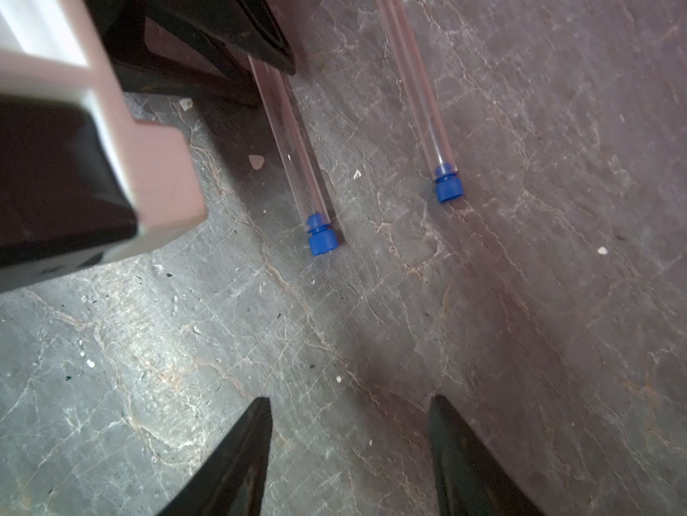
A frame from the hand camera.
Work out how far the point at x=621, y=86 is from the camera's viewpoint.
a. 87.9 cm b. 22.1 cm c. 44.1 cm d. 11.1 cm
-> b.
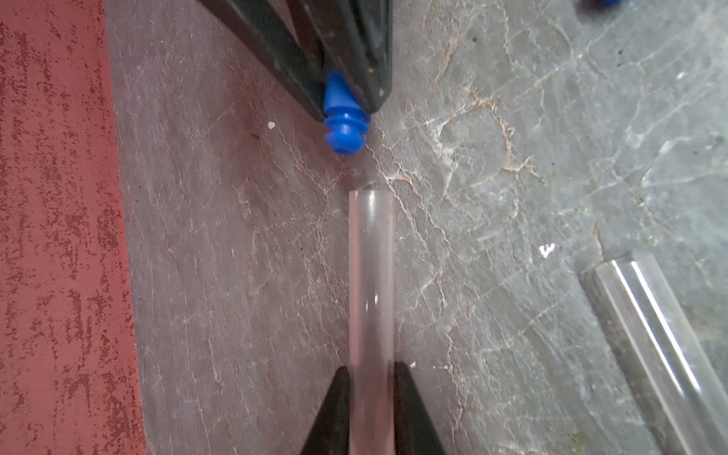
Work out how far the point at x=245, y=146 is from the camera's viewpoint.
a. 38.2 cm b. 113.8 cm c. 65.9 cm d. 22.1 cm
-> d.
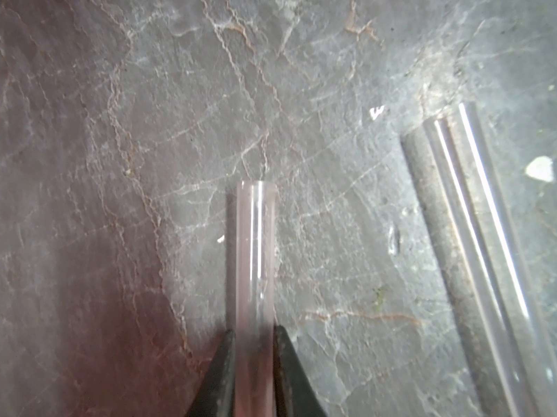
Work out how far the point at x=287, y=21 is from the camera's viewpoint.
a. 6.0 cm b. 10.3 cm
-> b.
